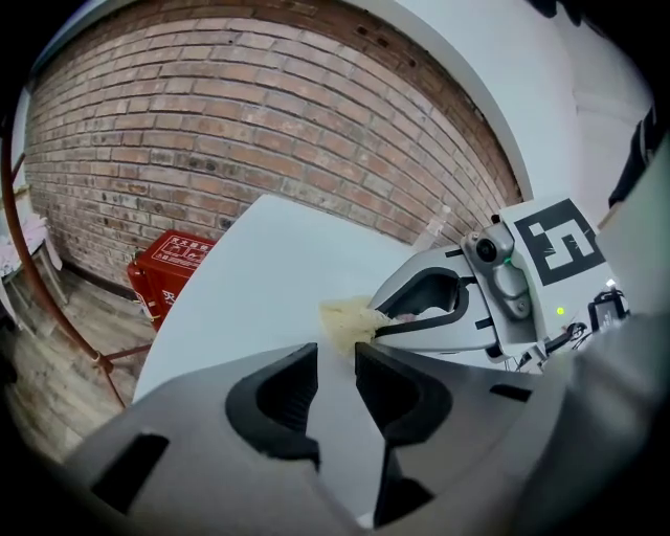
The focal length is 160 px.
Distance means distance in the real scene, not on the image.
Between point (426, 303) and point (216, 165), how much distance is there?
61.4cm

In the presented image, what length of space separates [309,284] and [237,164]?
457 millimetres

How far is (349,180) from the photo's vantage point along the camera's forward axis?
484 millimetres

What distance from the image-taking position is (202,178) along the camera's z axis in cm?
37.1

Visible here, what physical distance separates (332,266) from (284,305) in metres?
0.121

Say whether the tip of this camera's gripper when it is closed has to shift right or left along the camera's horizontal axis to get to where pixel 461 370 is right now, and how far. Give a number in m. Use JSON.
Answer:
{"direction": "right", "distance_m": 0.044}

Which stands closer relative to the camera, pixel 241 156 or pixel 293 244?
pixel 293 244

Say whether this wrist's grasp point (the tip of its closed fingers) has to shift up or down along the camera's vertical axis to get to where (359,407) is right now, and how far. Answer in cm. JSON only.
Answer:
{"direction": "down", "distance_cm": 5.9}

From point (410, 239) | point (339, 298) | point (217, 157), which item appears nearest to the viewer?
point (339, 298)

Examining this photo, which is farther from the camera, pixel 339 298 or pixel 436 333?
pixel 339 298

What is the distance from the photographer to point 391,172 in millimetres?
489

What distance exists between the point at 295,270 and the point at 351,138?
45.6cm

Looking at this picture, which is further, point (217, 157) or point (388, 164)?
point (388, 164)

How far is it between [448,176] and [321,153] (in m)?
0.526

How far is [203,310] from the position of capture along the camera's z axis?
0.366 ft

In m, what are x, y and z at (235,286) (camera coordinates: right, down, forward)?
(-0.105, 0.020, 0.148)

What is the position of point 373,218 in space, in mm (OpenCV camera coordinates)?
(145, -187, 582)

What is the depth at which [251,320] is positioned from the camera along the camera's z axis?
0.128 metres

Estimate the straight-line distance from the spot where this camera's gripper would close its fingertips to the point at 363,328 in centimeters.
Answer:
2.6

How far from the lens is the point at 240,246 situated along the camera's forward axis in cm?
20.1

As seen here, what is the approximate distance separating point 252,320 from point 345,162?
50.8cm

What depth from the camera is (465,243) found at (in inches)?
4.51

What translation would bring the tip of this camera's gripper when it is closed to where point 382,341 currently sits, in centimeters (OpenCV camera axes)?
(3.0, 0.8, 0.9)

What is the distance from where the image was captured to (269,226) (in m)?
0.284

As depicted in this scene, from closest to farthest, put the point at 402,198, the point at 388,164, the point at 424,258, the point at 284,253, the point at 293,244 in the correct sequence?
the point at 424,258 → the point at 284,253 → the point at 293,244 → the point at 388,164 → the point at 402,198

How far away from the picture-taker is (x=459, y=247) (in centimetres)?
12.2

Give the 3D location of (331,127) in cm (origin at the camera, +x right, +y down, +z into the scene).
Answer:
(-1.2, -41.4, 37.7)
